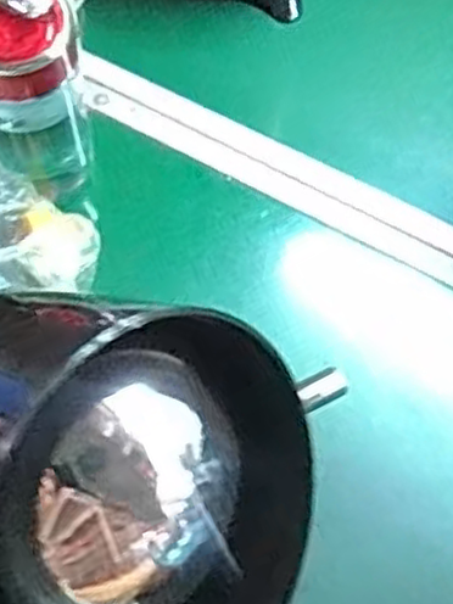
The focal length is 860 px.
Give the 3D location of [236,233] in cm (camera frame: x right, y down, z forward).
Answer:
(0.7, -5.0, 62.3)

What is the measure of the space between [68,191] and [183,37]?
0.579 ft

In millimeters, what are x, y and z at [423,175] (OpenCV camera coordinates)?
(154, -100, 679)

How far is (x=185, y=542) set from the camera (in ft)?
0.901

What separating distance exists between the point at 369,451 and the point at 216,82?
1.064 feet

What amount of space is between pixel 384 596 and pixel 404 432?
100 mm

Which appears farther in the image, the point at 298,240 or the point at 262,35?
the point at 262,35

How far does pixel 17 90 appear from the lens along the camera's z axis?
47.1 centimetres

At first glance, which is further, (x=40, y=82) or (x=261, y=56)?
(x=261, y=56)

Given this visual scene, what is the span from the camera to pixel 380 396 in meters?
0.576

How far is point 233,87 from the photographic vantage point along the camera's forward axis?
2.292ft

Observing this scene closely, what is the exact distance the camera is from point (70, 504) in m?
0.268

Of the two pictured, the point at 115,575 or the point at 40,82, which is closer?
the point at 115,575

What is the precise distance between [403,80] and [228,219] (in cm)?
20.7

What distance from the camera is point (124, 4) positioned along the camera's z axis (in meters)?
0.676

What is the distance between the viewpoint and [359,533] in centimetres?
53.5

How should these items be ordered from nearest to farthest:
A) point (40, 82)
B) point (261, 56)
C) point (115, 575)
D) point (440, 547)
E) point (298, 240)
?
1. point (115, 575)
2. point (40, 82)
3. point (440, 547)
4. point (298, 240)
5. point (261, 56)

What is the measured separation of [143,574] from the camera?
269 millimetres

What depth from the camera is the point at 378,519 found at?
0.540 m

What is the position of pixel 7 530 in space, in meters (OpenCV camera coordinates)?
(-0.065, 0.068, 0.257)

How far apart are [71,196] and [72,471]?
0.381 m

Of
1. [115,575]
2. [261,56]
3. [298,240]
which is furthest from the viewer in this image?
[261,56]

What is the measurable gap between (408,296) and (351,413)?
0.102 meters
